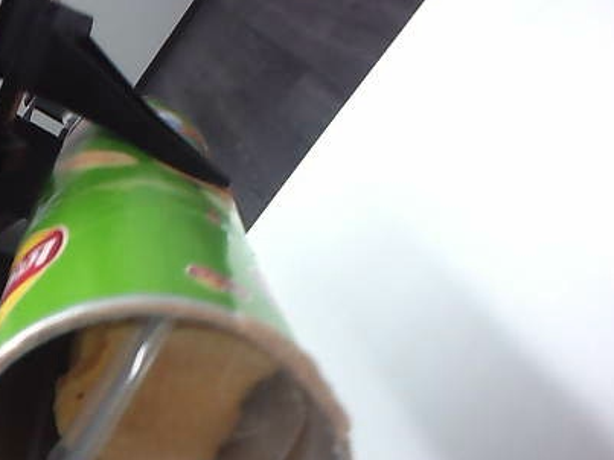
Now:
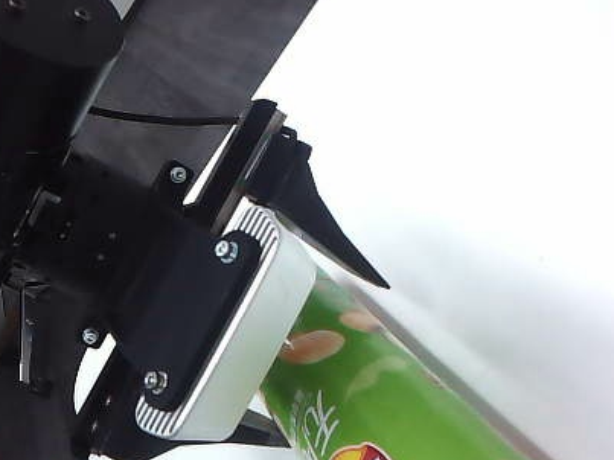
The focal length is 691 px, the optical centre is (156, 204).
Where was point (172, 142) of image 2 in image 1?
[263, 97]
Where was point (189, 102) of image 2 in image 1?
[283, 56]
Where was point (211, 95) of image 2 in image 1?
[307, 48]
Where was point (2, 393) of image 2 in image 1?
hidden
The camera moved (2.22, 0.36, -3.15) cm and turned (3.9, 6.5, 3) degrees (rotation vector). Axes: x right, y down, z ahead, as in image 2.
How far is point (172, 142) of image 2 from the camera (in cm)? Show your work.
In image 1: (263, 97)
Lens distortion: small
Without the rotation = (263, 97) rotated by (-3.9, -6.5, -3) degrees = (179, 142)
Parallax in x = 179 - 172 = 7 px, too small to triangulate
Depth: about 241.9 cm
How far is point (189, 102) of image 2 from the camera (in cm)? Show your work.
In image 1: (283, 56)
Lens distortion: small
Without the rotation = (283, 56) rotated by (-3.9, -6.5, -3) degrees = (196, 102)
Parallax in x = 196 - 189 = 7 px, too small to triangulate
Depth: about 247.5 cm
